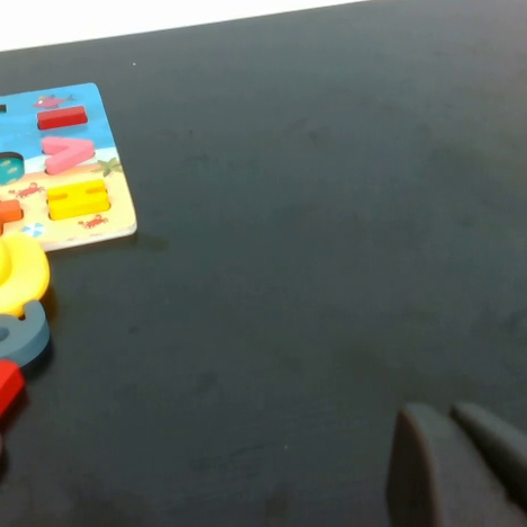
longest dimension the yellow block
approximately 3.2 centimetres
In this picture, how far from the camera is the yellow block?
approximately 37.0 centimetres
